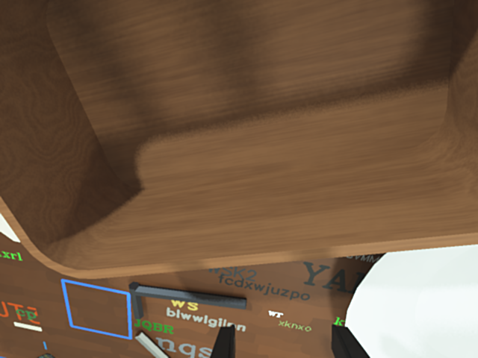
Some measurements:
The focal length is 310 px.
Question: How far in the gripper's pointing direction does the hex key lie beyond the fingertips?
Answer: 8.4 centimeters

Question: Distance between end-effector fingertips and the driver bit?
Answer: 15.9 centimeters

Question: Could you work out how far sideways the hand has to go to line up with the hex key?
Answer: 5.4 centimeters left

Question: Tell me whether the bin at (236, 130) is left or right of the end effector.
Answer: left

Question: In the wrist camera, up or down from the end effector centerline, how far is the bin?
Answer: 6.8 centimeters up

Question: Looking at the image, how far left or right of the fingertips is the point at (91, 295)?
Answer: 11.9 centimeters left

Question: Want to know: the point at (17, 292) or the point at (69, 296), nearer the gripper tips?
Answer: the point at (69, 296)

Question: remaining fingertip advance to the bin?
Answer: 4.6 centimeters

